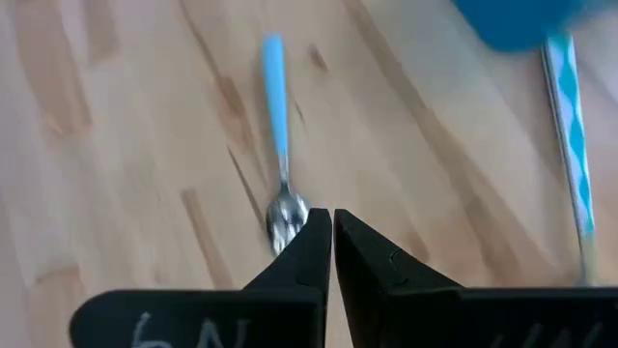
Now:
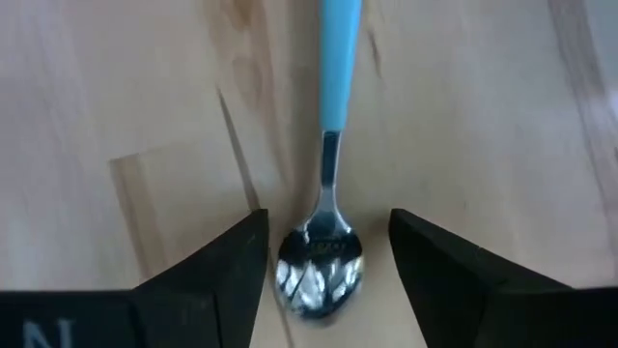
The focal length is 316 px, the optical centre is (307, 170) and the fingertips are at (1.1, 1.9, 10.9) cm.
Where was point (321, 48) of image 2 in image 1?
[271, 119]
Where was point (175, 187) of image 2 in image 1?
[213, 200]
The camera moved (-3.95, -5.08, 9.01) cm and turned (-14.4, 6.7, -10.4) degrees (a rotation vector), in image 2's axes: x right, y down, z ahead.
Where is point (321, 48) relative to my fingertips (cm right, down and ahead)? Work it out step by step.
In image 1: (271, 119)
Lens distortion: small
Without the rotation = (271, 119) rotated by (14.4, -6.7, 10.4) degrees = (247, 21)
Disparity in x = 247 - 321 = -74 px
Pixels from centre = 247 - 307 = -60 px
Depth = (focal length · move right - pixels from centre · move ahead) / disparity = (316 · (-3.95) - (-60) · 9.01) / (-74) = (-1248.2 - (-540.6)) / (-74) = -707.6 / (-74) = 9.6 cm
Right of the camera = (x - centre x) · depth / focal length = (321 - 307) · 9.6 / 316 = 0.4 cm
Down from the camera = (y - centre y) · depth / focal length = (48 - 170) · 9.6 / 316 = -3.7 cm
From the fingertips = (right, down, depth) - fingertips = (0.4, -3.7, 9.6) - (1.1, 1.9, 10.9) = (-0.7, -5.6, -1.3) cm
Between the fingers? no
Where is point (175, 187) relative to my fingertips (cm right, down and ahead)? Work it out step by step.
In image 1: (213, 200)
Lens distortion: small
Without the rotation = (213, 200) rotated by (14.4, -6.7, 10.4) degrees = (173, 98)
Disparity in y = 98 - 187 = -89 px
Pixels from centre = 98 - 170 = -72 px
Depth = (focal length · move down - pixels from centre · move ahead) / disparity = (316 · (-5.08) - (-72) · 9.01) / (-89) = (-1605.28 - (-648.72)) / (-89) = -956.56 / (-89) = 10.7 cm
Right of the camera = (x - centre x) · depth / focal length = (175 - 307) · 10.7 / 316 = -4.5 cm
Down from the camera = (y - centre y) · depth / focal length = (187 - 170) · 10.7 / 316 = 0.6 cm
From the fingertips = (right, down, depth) - fingertips = (-4.5, 0.6, 10.7) - (1.1, 1.9, 10.9) = (-5.6, -1.3, -0.2) cm
Between the fingers? no
